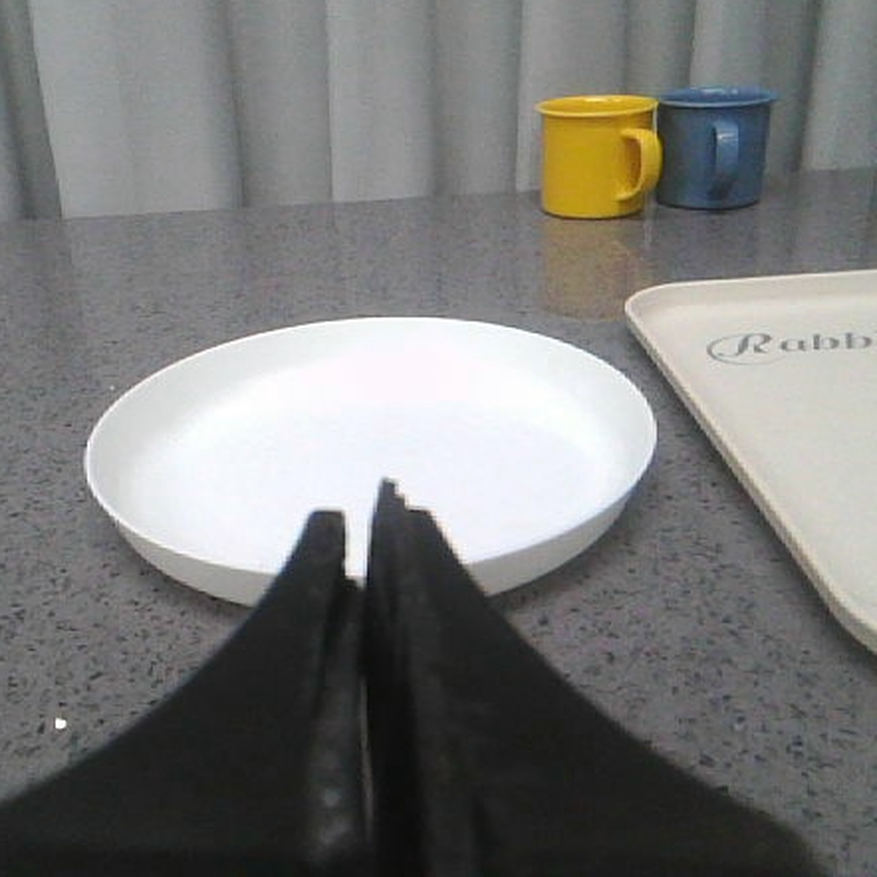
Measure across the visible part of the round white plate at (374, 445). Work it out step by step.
Real size ≈ 17.6 cm
Edges: (84, 470), (655, 447)
Apparent size = √((655 − 84)² + (470 − 447)²) = 571 px
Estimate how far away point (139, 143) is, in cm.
69.1
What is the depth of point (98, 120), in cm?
68.3
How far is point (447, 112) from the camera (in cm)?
70.4
